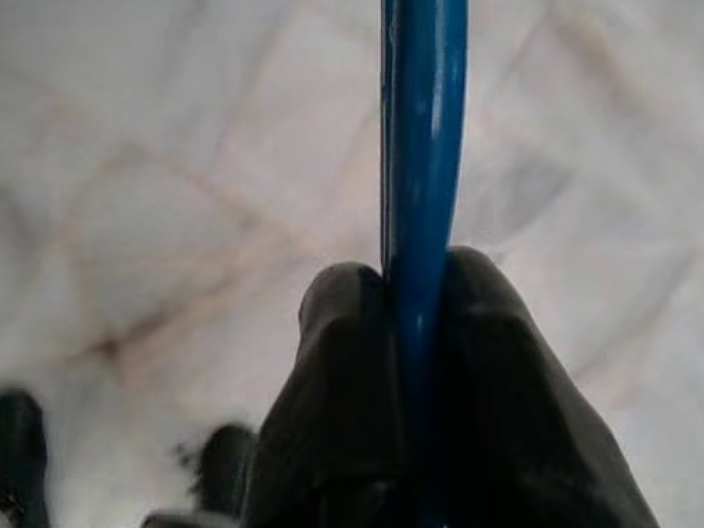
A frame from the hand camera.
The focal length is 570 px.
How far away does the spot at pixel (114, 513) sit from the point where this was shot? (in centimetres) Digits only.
61.2

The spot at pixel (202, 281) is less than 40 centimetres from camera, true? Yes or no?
No

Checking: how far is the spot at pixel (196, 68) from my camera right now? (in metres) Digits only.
0.668

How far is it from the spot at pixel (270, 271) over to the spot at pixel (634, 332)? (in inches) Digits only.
17.0

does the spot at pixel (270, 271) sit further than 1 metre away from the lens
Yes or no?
No

